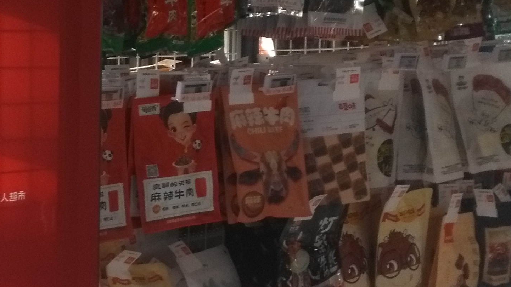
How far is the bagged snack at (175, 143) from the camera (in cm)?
205.8
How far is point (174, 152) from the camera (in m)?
2.040
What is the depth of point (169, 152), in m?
2.040
